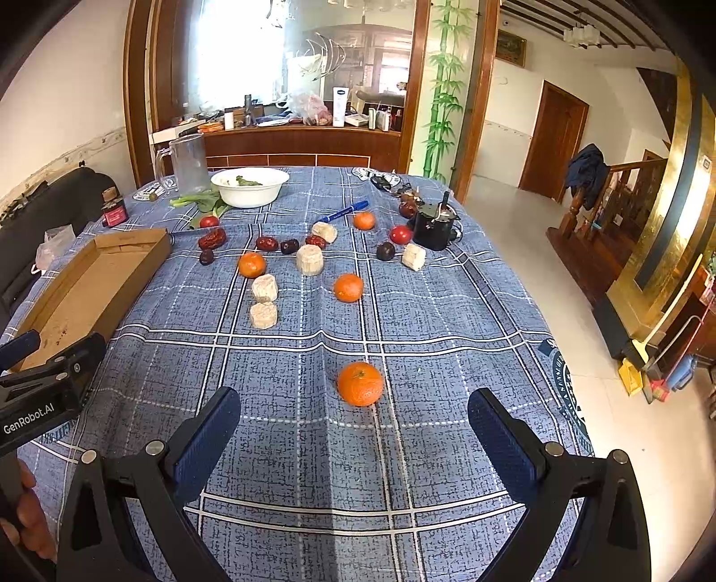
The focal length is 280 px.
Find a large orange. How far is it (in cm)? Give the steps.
Location: (359, 380)
Edges: (337, 386), (383, 382)
Size in pixels = √((383 - 337)² + (386 - 382)²) = 46 px
Real size ≈ 3.6 cm
Distance from the camera = focal length · real size / size in pixels = 280 · 3.6 / 46 = 21.9 cm
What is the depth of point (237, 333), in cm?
26.0
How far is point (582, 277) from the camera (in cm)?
178.2
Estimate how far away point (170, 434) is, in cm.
17.3
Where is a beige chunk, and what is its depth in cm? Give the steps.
Location: (264, 314)
Edges: (249, 315), (277, 315)
Size in pixels = 277 - 249 = 28 px
Real size ≈ 2.8 cm
Distance from the camera = focal length · real size / size in pixels = 280 · 2.8 / 28 = 28.0 cm
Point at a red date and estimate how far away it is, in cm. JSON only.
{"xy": [215, 239], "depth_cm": 35.7}
